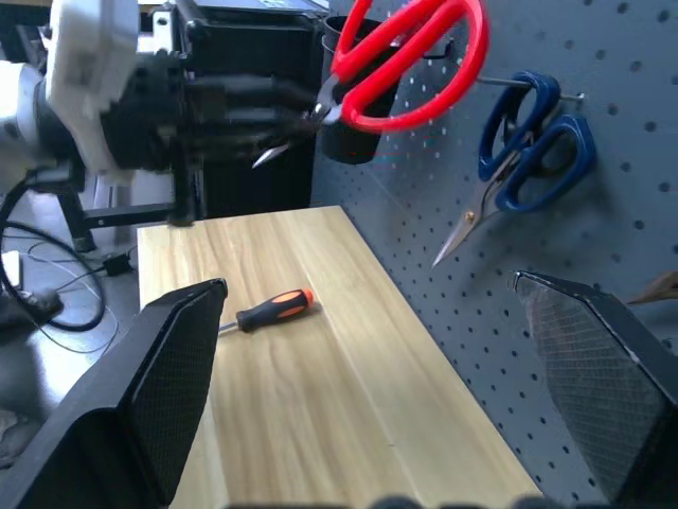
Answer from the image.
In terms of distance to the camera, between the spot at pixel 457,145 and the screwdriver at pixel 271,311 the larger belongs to the screwdriver at pixel 271,311.
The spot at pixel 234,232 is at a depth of 22.4in.
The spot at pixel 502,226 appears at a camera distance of 12.7in.
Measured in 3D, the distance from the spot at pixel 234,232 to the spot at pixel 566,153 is 16.6in.
